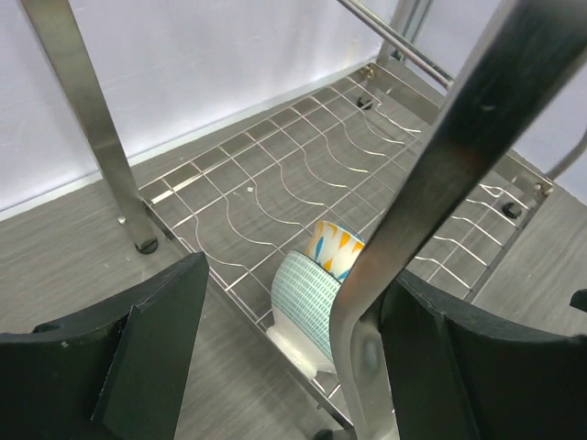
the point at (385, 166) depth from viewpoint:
49.6 cm
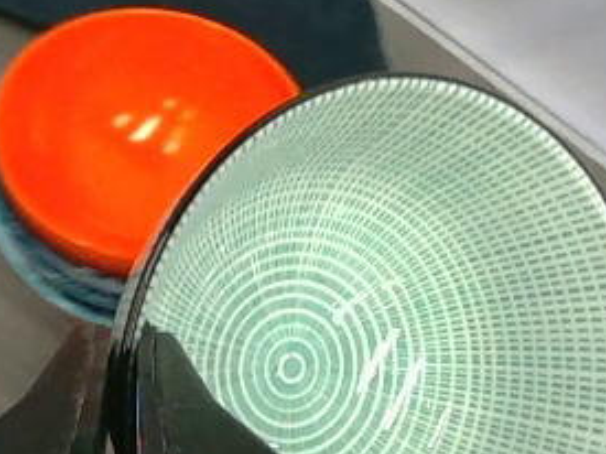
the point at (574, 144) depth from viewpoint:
53.7 cm
